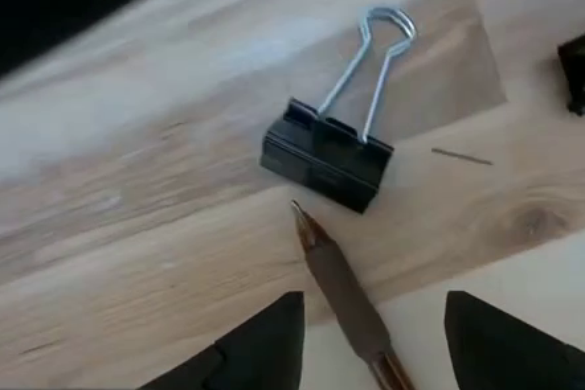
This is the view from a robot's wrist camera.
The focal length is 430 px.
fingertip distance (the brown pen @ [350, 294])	0.7 in
